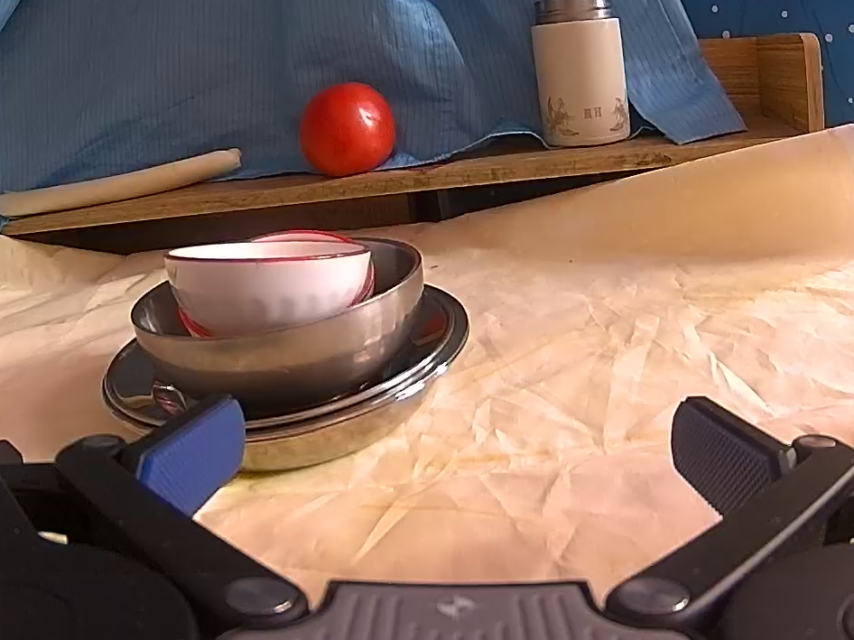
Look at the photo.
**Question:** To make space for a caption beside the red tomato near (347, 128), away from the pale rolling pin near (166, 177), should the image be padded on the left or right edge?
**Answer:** right

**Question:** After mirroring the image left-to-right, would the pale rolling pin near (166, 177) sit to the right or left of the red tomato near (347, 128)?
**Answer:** right

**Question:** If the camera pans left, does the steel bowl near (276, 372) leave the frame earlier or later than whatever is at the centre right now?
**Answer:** later

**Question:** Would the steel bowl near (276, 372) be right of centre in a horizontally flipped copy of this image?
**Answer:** yes

